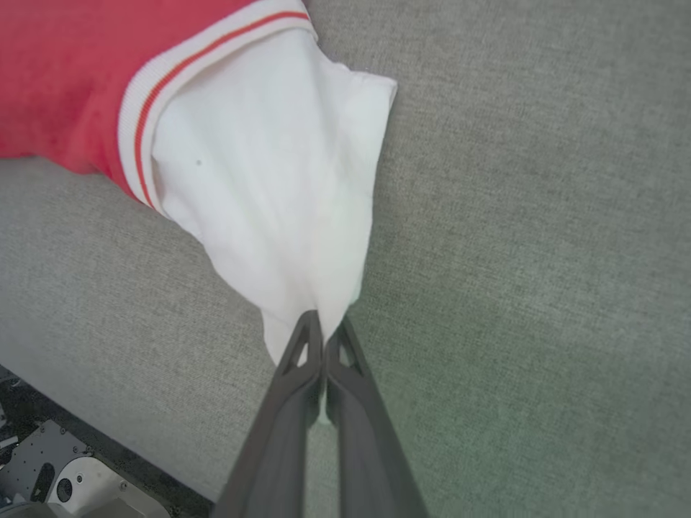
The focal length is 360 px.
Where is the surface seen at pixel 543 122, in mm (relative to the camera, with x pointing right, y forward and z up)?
(73, 137, 51)

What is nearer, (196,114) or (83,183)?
(196,114)

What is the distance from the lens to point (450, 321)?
13.4 centimetres

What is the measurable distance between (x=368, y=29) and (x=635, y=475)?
192 millimetres

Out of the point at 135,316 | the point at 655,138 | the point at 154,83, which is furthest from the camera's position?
the point at 135,316

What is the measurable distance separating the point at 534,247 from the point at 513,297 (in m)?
0.019

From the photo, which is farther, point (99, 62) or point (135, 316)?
point (135, 316)

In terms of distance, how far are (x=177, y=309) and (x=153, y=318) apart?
0.046ft

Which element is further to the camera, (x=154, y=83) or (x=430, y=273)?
(x=430, y=273)

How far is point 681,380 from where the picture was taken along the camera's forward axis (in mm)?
120

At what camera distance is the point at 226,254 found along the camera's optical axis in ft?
0.365

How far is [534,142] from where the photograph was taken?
0.449 ft

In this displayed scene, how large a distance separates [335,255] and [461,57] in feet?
0.331

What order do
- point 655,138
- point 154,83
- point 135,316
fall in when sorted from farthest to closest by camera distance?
point 135,316 → point 655,138 → point 154,83

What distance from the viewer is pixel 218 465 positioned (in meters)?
0.152

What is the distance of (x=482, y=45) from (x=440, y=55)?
0.016 meters

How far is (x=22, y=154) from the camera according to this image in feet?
0.574

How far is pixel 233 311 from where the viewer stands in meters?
0.148

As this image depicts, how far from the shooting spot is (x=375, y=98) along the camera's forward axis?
12.7 centimetres

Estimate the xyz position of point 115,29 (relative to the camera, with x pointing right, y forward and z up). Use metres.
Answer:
(-0.085, 0.123, 0.085)

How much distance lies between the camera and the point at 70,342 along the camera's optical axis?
0.166 meters

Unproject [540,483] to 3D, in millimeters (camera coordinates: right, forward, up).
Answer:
(67, 126, -77)

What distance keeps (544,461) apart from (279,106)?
151 mm
